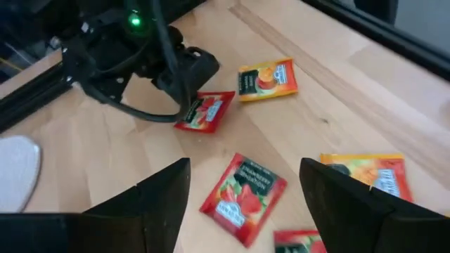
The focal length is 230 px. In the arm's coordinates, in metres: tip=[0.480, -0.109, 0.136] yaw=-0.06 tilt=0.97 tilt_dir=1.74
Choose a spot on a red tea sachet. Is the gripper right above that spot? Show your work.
Red tea sachet: at (244, 196)
Spot straight below the gripper: (282, 222)
Gap right in the picture ≈ -0.035 m
Gap up in the picture ≈ 0.028 m
Picture right, in the arm's axes = (cos(yaw), sin(yaw)) = (cos(-0.06), sin(-0.06)) = (0.998, -0.060)
Picture up, in the arm's axes = (-sin(yaw), cos(yaw)) = (0.060, 0.998)
Move = gap right × picture right + gap up × picture up = -0.035 × (0.998, -0.060) + 0.028 × (0.060, 0.998) = (-0.033, 0.030) m
Target = tip + move = (0.480, -0.109) + (-0.033, 0.030) = (0.447, -0.079) m
Length of the move = √((-0.033)² + 0.030²) = 0.045 m
Lined up (within 0.02 m)? 0.045 ≥ 0.02, so no
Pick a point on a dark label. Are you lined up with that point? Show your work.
Dark label: at (252, 175)
Spot straight below the gripper: (282, 222)
Gap right in the picture ≈ -0.025 m
Gap up in the picture ≈ 0.050 m
Picture right, in the arm's axes = (cos(yaw), sin(yaw)) = (cos(-0.06), sin(-0.06)) = (0.998, -0.060)
Picture up, in the arm's axes = (-sin(yaw), cos(yaw)) = (0.060, 0.998)
Move = gap right × picture right + gap up × picture up = -0.025 × (0.998, -0.060) + 0.050 × (0.060, 0.998) = (-0.022, 0.051) m
Target = tip + move = (0.480, -0.109) + (-0.022, 0.051) = (0.458, -0.058) m
Length of the move = √((-0.022)² + 0.051²) = 0.056 m
Lined up (within 0.02 m)? 0.056 ≥ 0.02, so no
